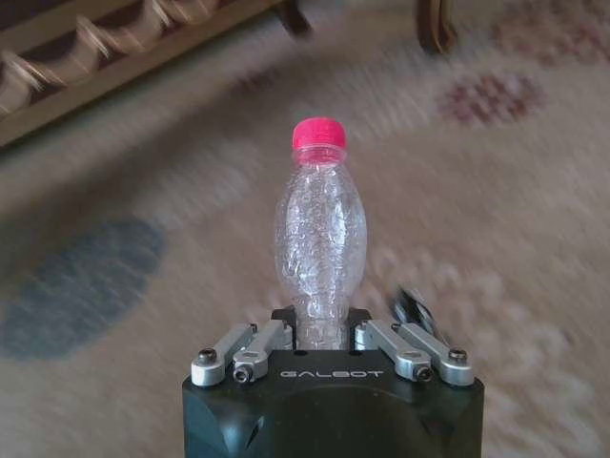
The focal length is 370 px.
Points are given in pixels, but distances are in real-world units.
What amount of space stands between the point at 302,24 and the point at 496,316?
4.527 ft

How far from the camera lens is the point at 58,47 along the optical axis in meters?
0.531

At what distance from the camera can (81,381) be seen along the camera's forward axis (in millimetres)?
579

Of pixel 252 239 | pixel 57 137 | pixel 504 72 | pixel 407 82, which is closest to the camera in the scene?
pixel 252 239

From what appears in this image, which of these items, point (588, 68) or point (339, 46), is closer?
point (588, 68)

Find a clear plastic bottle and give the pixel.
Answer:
(319, 243)

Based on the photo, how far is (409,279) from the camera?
20.87 inches

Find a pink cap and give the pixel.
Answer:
[317, 133]

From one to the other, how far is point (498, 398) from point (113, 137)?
135.6cm

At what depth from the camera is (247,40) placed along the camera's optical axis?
5.444 feet

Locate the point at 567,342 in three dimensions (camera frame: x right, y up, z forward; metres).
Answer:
(0.296, -0.123, 0.409)

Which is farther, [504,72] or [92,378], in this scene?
[504,72]

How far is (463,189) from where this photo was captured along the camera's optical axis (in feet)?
2.032

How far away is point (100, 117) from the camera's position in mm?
1517

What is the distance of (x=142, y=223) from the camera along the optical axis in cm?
84.7

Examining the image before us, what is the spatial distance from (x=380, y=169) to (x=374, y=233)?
6.68 inches

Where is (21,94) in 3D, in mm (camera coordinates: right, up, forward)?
(-403, 197, 534)

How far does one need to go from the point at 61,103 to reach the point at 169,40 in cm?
19.6

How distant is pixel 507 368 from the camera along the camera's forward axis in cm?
40.9
